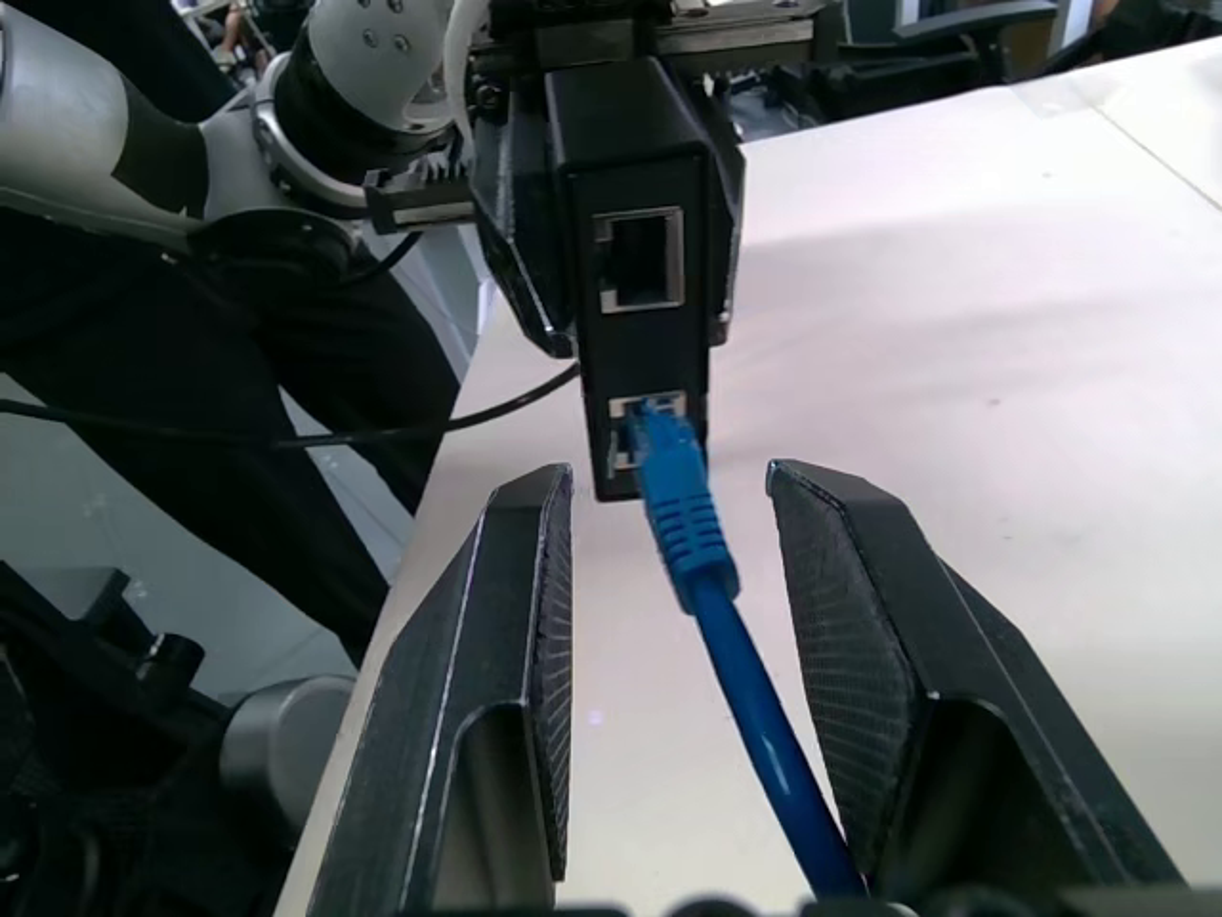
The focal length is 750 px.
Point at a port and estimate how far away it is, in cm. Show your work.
Position in the image: (638, 243)
Edge pixels: (637, 210), (645, 309)
Size in pixels = sqrt((645 - 637)^2 + (309 - 210)^2) = 99 px
Real size: about 1.5 cm
Depth = focal length * real size / size in pixels = 750 * 1.5 / 99 = 11.4 cm
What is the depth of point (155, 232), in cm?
28.5
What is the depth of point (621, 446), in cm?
13.2
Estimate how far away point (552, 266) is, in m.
0.118
